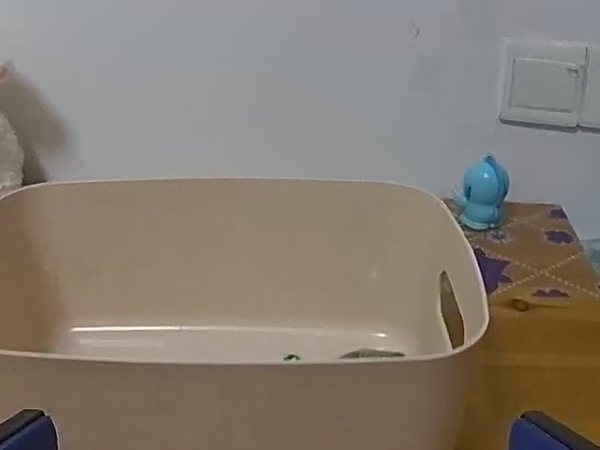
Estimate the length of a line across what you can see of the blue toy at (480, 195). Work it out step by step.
Real size ≈ 7.4 cm
Edge pixels: (473, 229), (489, 155)
Size in pixels = √((489 − 473)² + (229 − 155)²) = 76 px
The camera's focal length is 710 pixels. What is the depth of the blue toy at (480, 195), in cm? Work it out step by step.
Depth = focal length × real size ÷ size in pixels = 710 × 7.4 ÷ 76 = 69.1 cm
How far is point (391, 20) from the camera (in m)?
0.673
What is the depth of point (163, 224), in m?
0.487
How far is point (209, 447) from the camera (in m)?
0.317
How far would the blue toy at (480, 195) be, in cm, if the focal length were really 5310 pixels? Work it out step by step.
Depth = focal length × real size ÷ size in pixels = 5310 × 7.4 ÷ 76 = 517.0 cm
